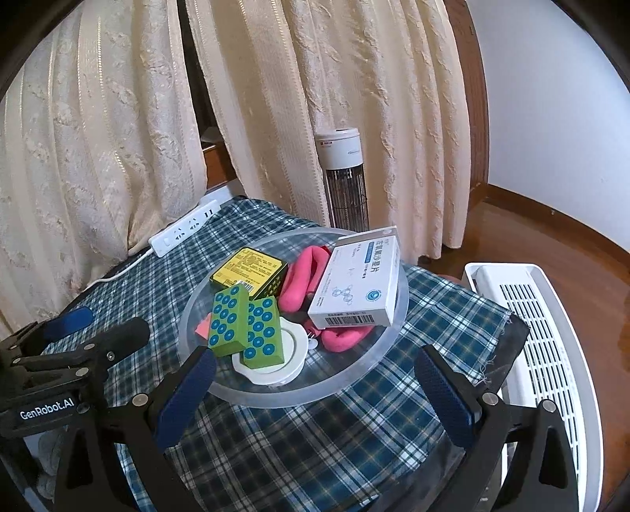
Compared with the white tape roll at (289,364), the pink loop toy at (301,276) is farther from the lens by 5 centimeters.
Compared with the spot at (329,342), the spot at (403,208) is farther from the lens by 79 centimeters.
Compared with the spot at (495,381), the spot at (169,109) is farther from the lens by 18 centimeters.
